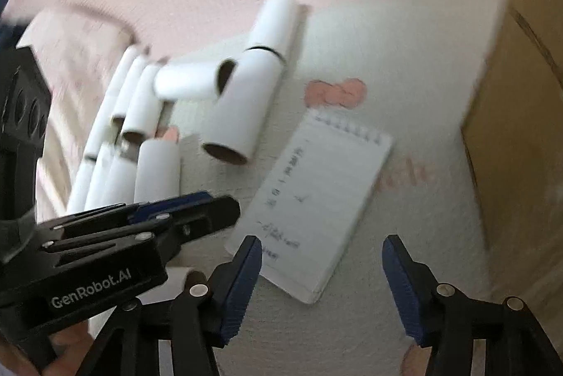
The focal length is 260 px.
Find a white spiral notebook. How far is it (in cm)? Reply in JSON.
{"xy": [352, 152], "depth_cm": 19.1}
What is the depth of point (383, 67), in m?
0.21
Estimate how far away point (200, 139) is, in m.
0.23
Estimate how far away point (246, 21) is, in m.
0.30
